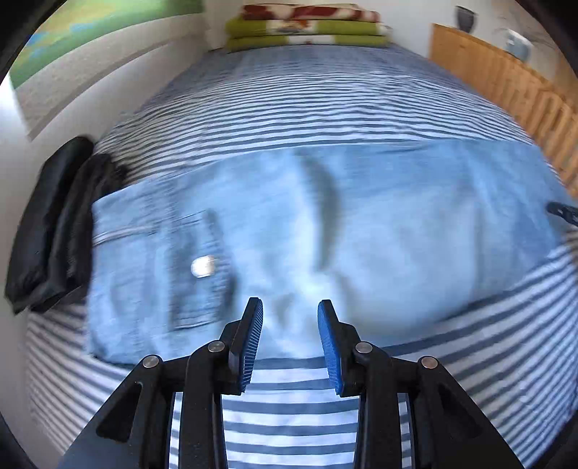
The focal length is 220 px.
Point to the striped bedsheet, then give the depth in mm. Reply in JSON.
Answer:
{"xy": [289, 429], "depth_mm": 121}

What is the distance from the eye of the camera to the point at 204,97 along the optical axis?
44.1cm

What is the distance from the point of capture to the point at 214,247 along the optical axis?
200 millimetres

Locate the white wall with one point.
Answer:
[90,90]

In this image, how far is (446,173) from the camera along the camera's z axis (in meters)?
0.223

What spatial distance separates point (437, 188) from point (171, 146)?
41.2cm

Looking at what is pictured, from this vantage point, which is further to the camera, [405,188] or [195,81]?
[195,81]

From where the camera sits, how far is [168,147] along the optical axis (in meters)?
0.329

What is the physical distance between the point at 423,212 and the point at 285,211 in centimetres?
13.6

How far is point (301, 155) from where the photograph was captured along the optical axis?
236mm

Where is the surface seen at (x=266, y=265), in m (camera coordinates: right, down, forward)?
(-0.020, 0.016, 0.184)

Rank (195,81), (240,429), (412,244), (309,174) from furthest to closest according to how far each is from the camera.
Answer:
1. (195,81)
2. (309,174)
3. (412,244)
4. (240,429)

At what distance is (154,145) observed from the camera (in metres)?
0.343

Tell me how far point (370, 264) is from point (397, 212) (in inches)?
2.61

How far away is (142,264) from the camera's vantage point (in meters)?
0.193

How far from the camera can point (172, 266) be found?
0.193 m

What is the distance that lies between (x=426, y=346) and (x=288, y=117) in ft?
1.219

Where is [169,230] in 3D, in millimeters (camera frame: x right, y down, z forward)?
(-126, -17, 208)

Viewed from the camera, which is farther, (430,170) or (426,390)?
(430,170)

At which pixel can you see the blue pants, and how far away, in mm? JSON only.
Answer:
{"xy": [325, 231], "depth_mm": 192}
